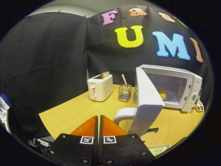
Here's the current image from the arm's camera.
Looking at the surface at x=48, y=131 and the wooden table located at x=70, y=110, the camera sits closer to the surface at x=48, y=131.
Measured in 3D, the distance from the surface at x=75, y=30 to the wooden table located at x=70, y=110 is 40 in.
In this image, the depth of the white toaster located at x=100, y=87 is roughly 18 in.
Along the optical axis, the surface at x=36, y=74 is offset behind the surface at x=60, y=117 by 5 in.
